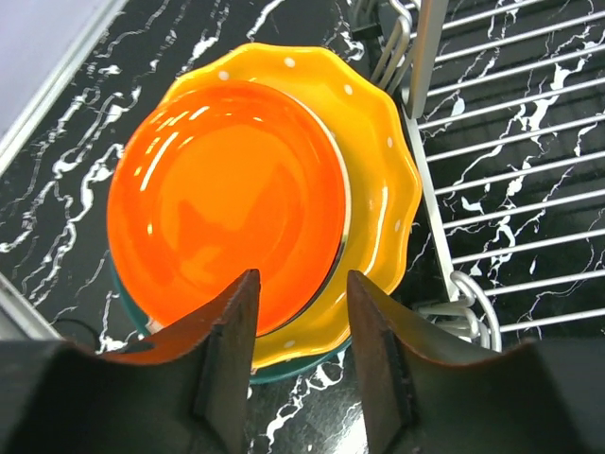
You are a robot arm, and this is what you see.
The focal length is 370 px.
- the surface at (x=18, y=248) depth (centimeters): 36
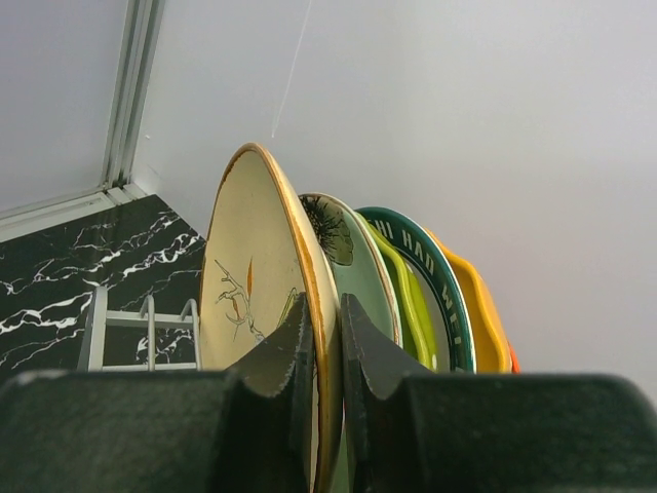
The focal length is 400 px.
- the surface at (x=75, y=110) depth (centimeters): 55
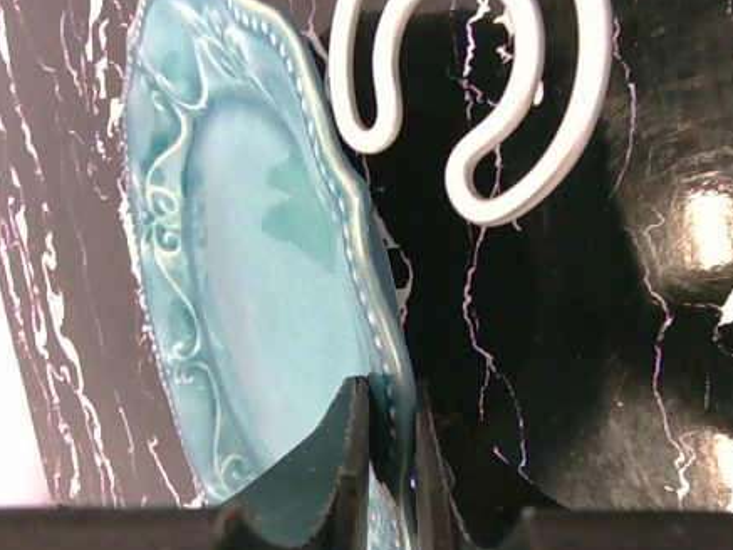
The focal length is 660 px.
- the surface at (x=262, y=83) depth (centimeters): 16
